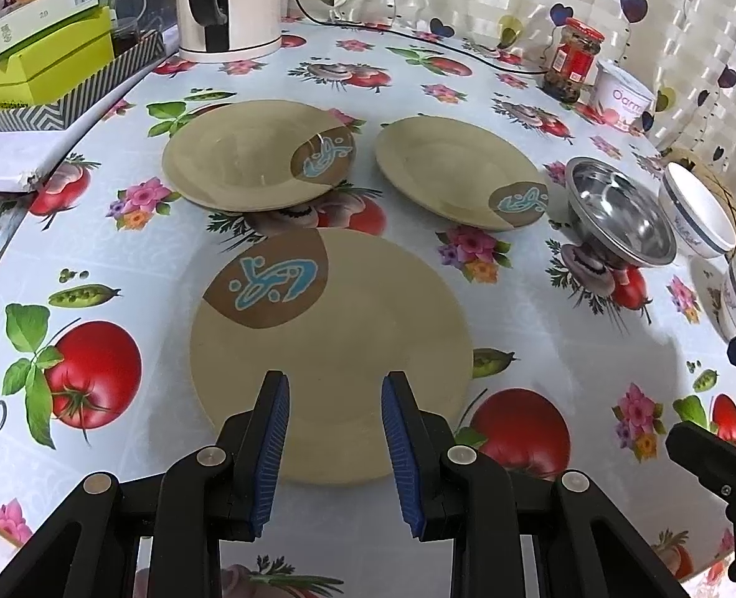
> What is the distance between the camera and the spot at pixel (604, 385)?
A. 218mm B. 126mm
A
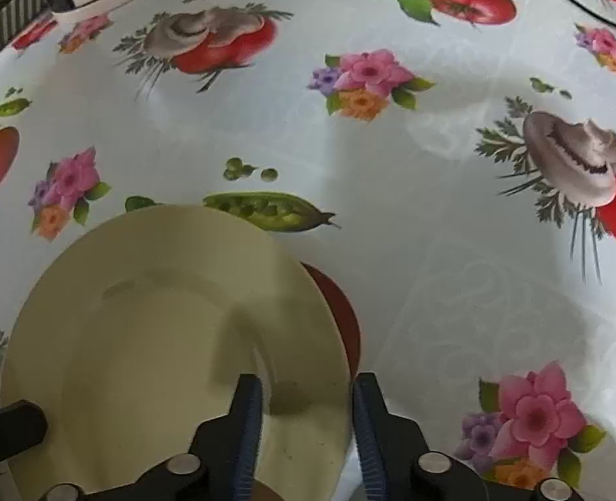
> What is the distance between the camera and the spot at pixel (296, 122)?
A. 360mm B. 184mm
B
